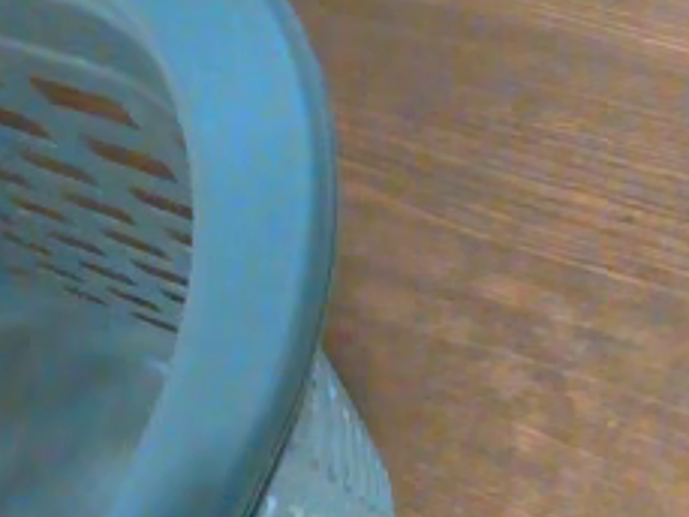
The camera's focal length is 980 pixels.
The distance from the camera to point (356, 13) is 0.49 meters.
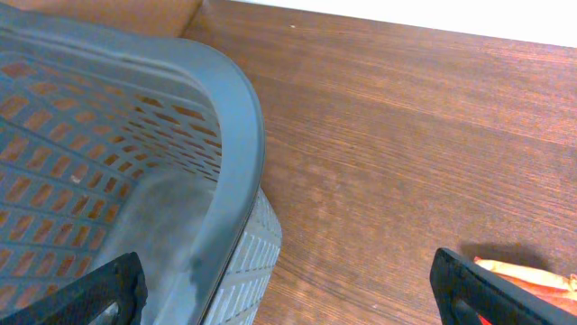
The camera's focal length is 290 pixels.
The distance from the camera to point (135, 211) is 0.40 meters.
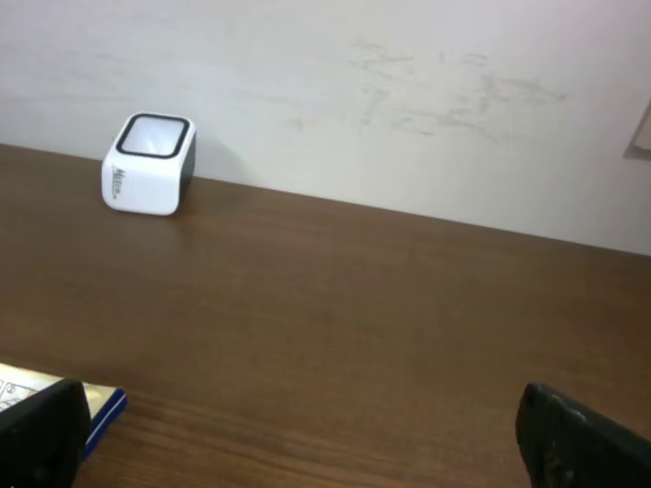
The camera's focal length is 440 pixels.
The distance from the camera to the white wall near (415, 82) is 0.55 meters.
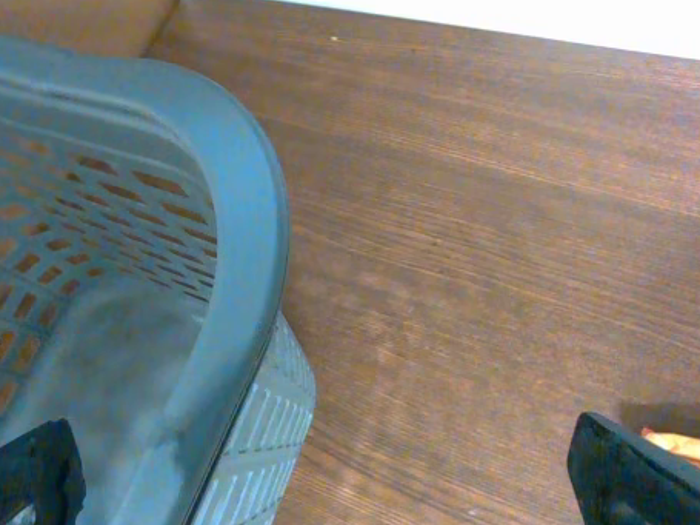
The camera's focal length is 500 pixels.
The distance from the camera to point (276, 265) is 0.13 meters.
